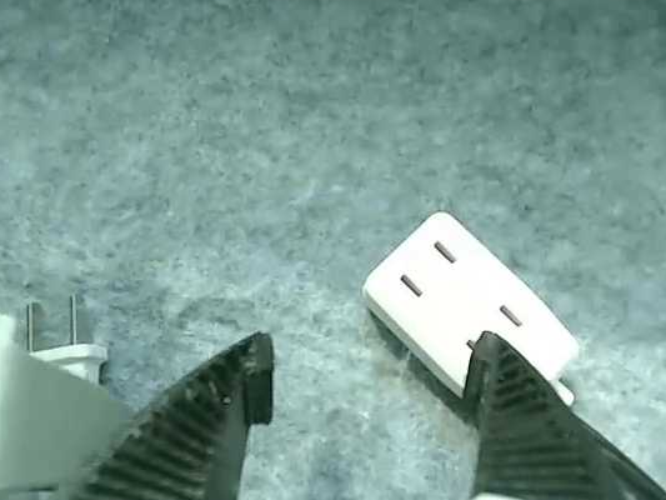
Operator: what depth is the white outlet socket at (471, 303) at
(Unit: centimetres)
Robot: about 13.8 cm
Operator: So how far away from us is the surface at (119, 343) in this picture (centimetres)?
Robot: about 16.1 cm
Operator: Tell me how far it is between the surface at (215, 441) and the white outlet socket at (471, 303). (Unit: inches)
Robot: about 2.9 in
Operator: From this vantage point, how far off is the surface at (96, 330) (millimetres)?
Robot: about 163 mm
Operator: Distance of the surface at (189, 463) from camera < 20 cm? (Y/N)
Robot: Y
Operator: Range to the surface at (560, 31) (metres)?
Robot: about 0.181 m
